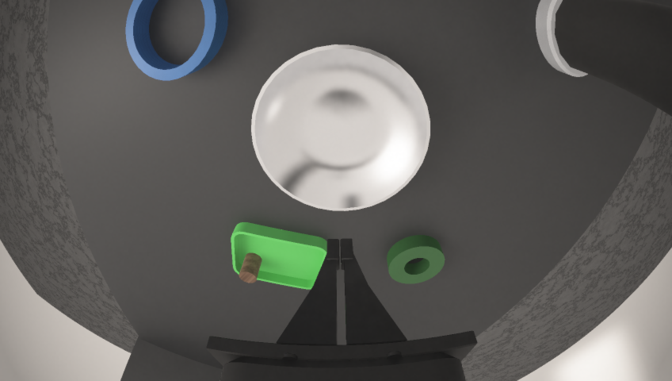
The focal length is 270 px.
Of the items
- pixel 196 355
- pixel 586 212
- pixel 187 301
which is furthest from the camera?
pixel 196 355

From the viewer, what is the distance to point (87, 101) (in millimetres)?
210

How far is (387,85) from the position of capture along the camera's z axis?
0.200 metres

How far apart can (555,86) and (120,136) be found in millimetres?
477

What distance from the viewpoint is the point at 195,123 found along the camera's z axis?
23.2 centimetres

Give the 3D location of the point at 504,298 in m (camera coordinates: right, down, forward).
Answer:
(0.303, 0.193, 0.392)

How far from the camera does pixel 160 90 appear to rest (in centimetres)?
21.2

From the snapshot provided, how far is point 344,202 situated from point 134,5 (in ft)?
0.874

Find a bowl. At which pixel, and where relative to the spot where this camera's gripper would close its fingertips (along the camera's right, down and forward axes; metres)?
(341, 128), offset (0.003, -0.081, 0.096)

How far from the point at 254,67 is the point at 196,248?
255mm

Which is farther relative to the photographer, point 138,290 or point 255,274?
point 138,290

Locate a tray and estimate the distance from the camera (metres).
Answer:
(280, 255), 0.324 metres

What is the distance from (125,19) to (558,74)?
43.2 centimetres

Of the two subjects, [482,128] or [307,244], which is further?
[307,244]

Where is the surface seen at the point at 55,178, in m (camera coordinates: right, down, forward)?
(-1.764, -0.072, 1.026)

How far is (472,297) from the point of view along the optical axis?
15.10 inches

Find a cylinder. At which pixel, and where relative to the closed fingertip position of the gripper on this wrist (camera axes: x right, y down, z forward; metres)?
(250, 267), offset (-0.105, 0.066, 0.170)

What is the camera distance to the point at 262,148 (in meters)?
0.219

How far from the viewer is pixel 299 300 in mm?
385

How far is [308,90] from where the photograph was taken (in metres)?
0.211
